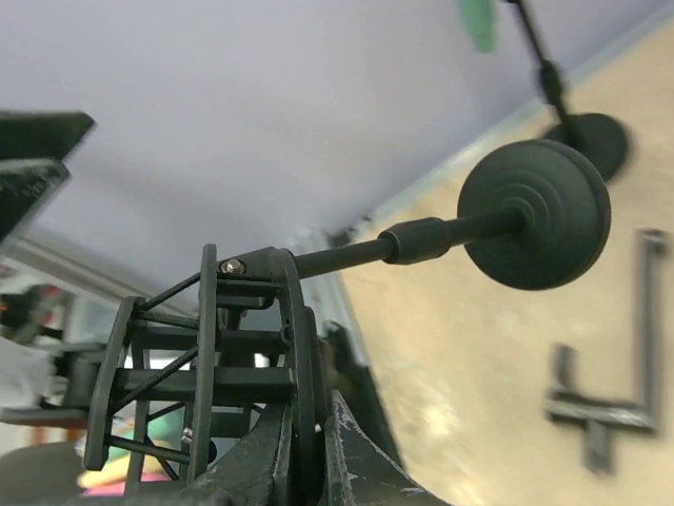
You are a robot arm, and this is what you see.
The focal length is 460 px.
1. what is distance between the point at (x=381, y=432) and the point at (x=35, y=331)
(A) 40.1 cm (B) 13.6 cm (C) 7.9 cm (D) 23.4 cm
(A)
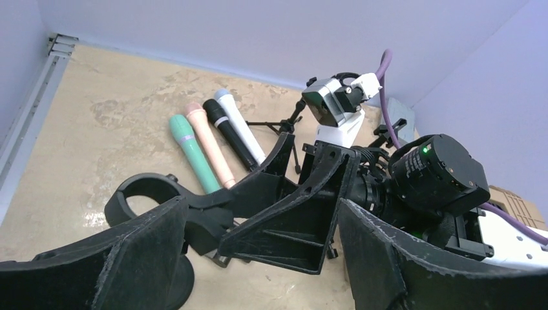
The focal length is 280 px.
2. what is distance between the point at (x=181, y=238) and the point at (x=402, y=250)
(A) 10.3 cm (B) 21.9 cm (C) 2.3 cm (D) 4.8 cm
(A)
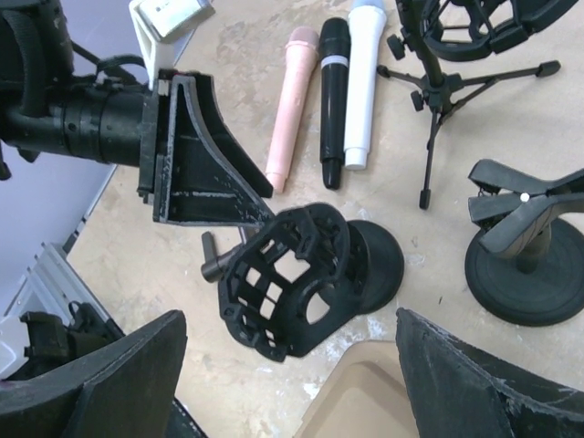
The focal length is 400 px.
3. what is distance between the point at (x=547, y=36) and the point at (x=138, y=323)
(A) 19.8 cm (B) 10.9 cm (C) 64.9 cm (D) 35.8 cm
(C)
